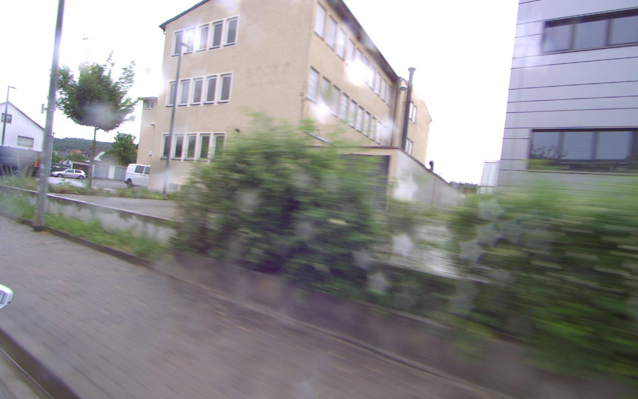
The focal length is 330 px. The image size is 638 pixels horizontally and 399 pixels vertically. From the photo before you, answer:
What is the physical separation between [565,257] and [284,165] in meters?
2.73

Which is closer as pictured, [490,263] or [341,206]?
[490,263]

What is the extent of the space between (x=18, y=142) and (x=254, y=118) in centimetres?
6442

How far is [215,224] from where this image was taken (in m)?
4.32

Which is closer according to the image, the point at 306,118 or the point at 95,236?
the point at 306,118

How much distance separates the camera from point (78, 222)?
23.2ft

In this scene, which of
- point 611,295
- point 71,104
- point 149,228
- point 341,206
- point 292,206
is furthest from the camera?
point 71,104

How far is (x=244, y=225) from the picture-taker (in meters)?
4.00

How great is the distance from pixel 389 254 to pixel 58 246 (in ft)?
20.5

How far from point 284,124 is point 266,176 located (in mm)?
1181

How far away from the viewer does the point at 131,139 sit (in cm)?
7394

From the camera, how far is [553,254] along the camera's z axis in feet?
8.20

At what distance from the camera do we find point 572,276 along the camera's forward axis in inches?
97.8

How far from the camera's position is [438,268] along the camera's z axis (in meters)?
3.51

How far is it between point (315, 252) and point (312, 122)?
2090 mm

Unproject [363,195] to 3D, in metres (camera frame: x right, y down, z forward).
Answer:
(0.47, -0.13, 3.59)

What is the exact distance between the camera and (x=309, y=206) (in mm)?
3478

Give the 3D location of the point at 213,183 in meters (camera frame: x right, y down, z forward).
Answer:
(-1.56, -0.35, 4.80)

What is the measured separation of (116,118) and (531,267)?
13.8 m

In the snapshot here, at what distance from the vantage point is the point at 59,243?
6.39 meters

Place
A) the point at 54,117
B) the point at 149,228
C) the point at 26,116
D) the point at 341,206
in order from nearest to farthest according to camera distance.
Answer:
the point at 341,206 < the point at 149,228 < the point at 54,117 < the point at 26,116

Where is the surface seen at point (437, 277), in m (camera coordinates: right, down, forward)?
(1.35, 0.77, 3.79)

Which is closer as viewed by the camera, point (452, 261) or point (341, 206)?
point (452, 261)
